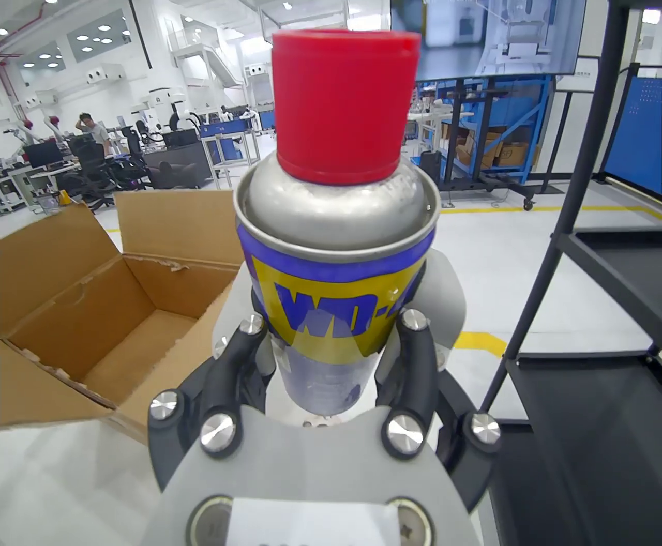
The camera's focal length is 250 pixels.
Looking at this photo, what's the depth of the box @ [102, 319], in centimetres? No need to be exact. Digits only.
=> 47
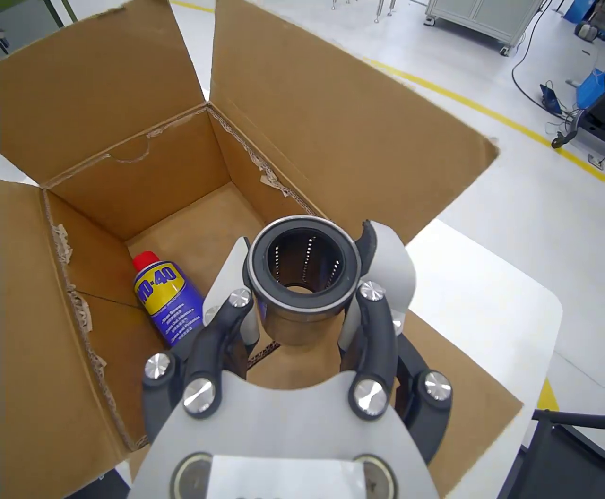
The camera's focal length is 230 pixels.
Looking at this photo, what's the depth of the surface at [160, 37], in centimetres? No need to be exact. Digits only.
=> 23
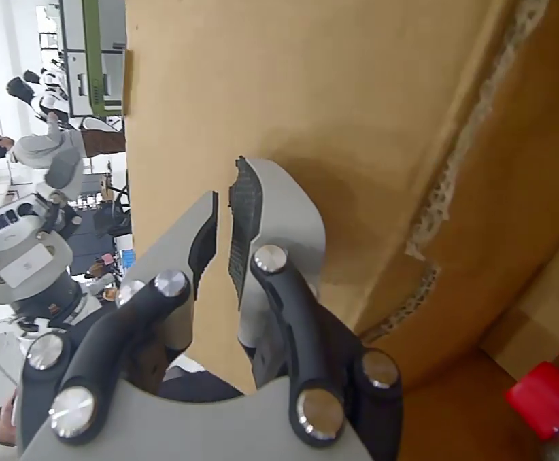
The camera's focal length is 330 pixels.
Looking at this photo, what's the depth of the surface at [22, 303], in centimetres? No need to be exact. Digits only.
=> 25
